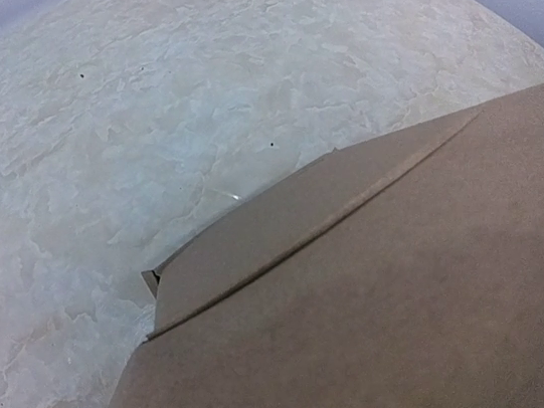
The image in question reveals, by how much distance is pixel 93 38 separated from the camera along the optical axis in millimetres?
333

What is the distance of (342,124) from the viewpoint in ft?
0.874

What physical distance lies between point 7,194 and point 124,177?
4.26 inches

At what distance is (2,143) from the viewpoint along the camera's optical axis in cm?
25.9

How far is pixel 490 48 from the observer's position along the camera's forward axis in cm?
33.9

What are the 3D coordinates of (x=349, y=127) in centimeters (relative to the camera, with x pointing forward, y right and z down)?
(26.5, 6.0, -5.9)

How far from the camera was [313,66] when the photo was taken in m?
0.301

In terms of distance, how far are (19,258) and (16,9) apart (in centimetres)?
44.6

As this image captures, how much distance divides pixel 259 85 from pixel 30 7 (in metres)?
0.430

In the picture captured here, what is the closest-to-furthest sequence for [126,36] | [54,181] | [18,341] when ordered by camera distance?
[18,341] → [54,181] → [126,36]

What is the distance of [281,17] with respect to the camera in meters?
0.345

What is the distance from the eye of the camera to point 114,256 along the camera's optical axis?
210 mm

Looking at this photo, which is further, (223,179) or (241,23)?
(241,23)

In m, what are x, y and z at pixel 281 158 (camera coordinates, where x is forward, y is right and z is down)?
(0.249, 0.006, -0.032)

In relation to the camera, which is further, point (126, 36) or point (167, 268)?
point (126, 36)

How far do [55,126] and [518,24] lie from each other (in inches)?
23.65

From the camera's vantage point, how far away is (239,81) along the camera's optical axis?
0.951 ft
